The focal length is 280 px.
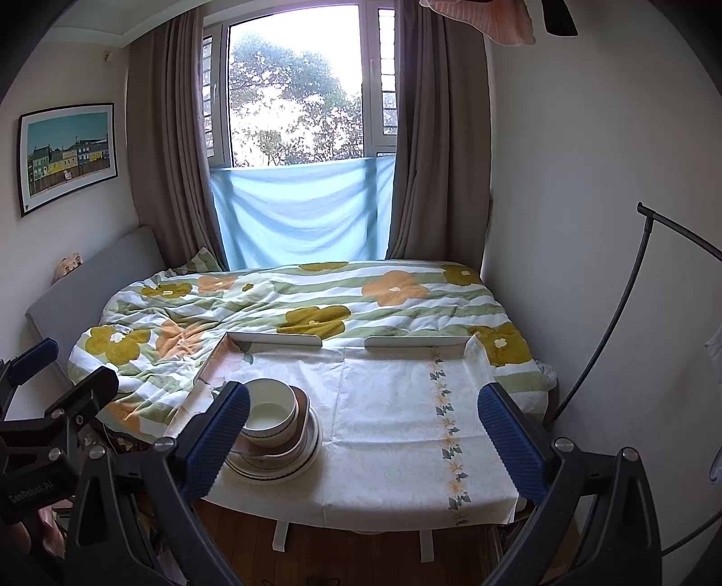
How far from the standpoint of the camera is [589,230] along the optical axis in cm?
61.8

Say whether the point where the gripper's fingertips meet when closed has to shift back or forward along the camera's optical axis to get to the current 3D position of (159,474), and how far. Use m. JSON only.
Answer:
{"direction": "back", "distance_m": 0.077}

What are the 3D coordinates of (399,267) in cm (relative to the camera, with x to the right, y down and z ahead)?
(19.0, -20.0, 139.0)

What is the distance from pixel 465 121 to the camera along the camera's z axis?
1.14 meters

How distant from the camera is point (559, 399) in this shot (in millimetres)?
795

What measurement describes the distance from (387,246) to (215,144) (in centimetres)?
128.4

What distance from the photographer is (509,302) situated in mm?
1242

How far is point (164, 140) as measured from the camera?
1.10m

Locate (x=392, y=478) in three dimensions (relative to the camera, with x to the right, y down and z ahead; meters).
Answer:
(0.049, 0.271, 0.381)

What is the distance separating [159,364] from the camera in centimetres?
83.7

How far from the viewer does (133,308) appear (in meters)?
0.97

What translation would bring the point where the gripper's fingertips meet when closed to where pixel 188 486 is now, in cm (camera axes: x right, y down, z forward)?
(-5.4, 1.9, -6.9)

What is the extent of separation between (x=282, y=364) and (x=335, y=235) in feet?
3.96

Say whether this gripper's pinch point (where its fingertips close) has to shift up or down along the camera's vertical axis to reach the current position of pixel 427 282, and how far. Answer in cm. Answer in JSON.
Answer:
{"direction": "up", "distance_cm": 15.5}

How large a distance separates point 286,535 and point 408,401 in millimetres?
849

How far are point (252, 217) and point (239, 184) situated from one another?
23.0cm

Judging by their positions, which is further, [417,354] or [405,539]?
[405,539]

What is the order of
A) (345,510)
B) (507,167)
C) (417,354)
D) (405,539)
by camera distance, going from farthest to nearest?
(507,167) → (405,539) → (417,354) → (345,510)

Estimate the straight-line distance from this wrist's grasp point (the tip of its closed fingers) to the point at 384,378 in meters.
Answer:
0.46

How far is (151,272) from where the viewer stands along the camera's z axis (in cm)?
133.7

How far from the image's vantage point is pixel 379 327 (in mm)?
1015

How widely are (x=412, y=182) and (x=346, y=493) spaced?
144.2cm

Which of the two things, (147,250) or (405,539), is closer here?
(405,539)

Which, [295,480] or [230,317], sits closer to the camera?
[295,480]

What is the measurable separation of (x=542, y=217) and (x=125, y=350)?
1.70m

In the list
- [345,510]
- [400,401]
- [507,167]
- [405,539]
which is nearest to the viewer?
[345,510]

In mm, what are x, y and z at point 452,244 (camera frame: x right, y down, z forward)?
(541, -378, 1567)
